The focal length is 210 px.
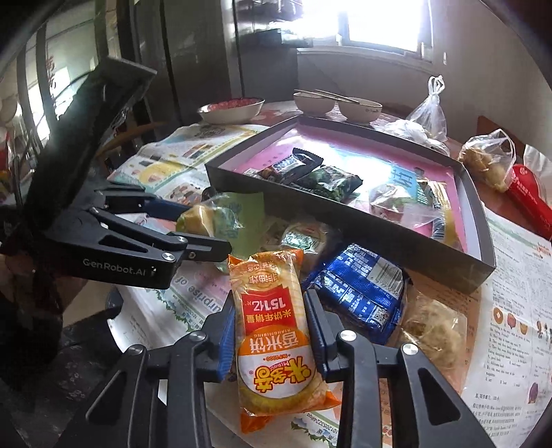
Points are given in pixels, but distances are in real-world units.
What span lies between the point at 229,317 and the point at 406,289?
112mm

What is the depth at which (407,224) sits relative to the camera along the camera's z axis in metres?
0.135

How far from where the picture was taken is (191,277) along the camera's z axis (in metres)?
0.162

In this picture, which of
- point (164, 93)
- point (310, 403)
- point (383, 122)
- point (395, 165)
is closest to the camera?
point (310, 403)

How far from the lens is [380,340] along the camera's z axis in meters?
0.105

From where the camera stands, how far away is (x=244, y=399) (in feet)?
0.247

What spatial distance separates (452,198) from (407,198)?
14.7 centimetres

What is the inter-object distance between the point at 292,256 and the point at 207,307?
73 millimetres

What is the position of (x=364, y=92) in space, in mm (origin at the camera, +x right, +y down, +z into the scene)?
(552, -907, 969)

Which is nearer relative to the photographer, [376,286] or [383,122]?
[376,286]

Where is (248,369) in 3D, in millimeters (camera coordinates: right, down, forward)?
(-11, 58, 82)

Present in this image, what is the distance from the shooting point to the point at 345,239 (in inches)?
6.59

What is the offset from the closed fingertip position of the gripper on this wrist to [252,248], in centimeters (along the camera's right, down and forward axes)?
(-1.9, -3.0, 5.2)

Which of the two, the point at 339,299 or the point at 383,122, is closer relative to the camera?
the point at 339,299

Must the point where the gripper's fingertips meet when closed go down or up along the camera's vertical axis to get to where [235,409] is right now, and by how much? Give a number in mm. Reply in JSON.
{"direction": "down", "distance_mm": 61}

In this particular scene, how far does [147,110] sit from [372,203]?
174.5 cm

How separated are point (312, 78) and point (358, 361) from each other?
150.5 cm

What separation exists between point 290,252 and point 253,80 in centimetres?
106.3

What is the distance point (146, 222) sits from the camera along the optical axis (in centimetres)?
21.8

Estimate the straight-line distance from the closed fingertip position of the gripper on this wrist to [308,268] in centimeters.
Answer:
3.2

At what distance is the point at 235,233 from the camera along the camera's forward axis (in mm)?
182

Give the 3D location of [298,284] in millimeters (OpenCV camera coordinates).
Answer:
(14, 24, 113)

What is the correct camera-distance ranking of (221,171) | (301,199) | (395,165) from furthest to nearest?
1. (395,165)
2. (221,171)
3. (301,199)

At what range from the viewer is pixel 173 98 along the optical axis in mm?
965

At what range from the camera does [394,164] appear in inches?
10.01

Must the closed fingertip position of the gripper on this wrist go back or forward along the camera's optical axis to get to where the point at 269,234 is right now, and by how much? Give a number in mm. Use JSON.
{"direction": "forward", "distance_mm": 62}

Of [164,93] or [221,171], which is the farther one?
[164,93]
